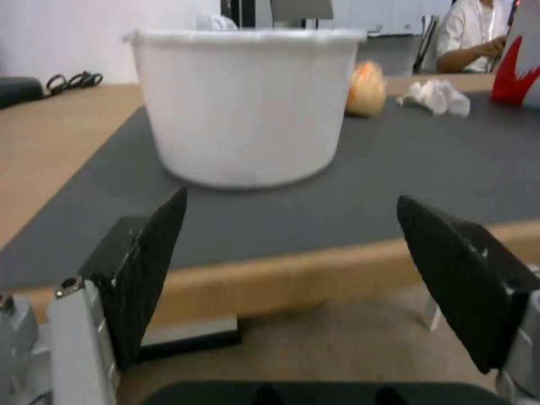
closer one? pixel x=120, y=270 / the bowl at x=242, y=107 Pixel x=120, y=270 is nearer the lens.
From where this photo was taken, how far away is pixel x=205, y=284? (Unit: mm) Looks like 149 mm.
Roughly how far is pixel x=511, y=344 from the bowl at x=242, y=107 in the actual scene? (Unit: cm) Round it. It comes to 16 cm.
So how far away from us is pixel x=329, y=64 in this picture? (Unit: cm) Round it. It's roughly 19 cm from the lens.
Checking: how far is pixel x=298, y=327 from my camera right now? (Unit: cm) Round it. 113 cm, roughly.
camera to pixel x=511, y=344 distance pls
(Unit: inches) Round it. I'd say 3 in.
